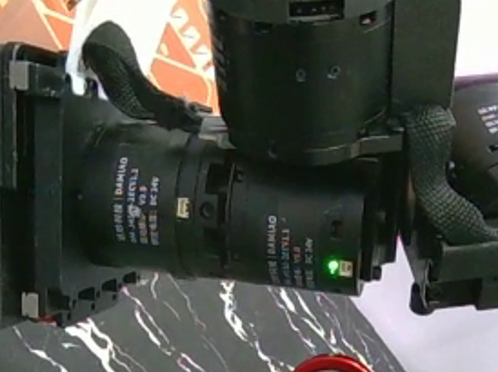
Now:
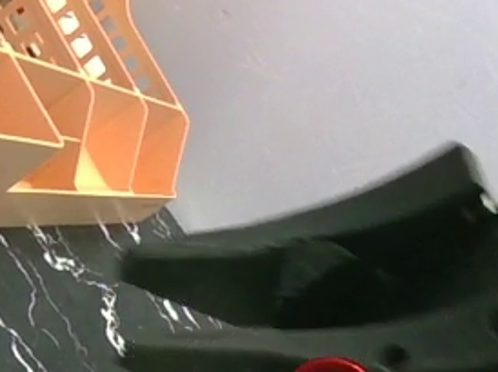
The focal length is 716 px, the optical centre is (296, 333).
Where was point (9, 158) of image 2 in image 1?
hidden
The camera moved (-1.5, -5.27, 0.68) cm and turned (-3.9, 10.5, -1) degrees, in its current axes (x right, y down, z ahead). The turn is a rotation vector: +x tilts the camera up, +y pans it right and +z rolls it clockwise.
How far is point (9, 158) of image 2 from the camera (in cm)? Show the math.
Same point in image 1: hidden, so can't triangulate
Depth by eye ~ 37.5 cm
